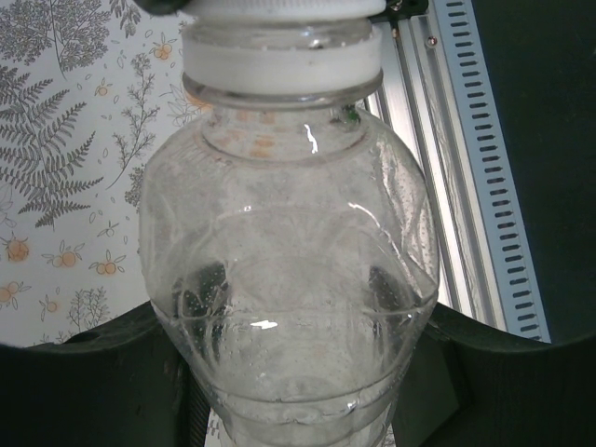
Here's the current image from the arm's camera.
(1) depth of the point at (86,292)
(in cm)
Solution: approx. 31.7 centimeters
(2) Which is more close to camera, the point at (128,431) or the point at (438,257)?
Solution: the point at (128,431)
(3) Checking: how far is the point at (91,254) from my camera right now (cm)?
Solution: approx. 32.0 centimeters
(4) Is the gap between the camera and the point at (142,392) smaller than 3 centimeters?
Solution: no
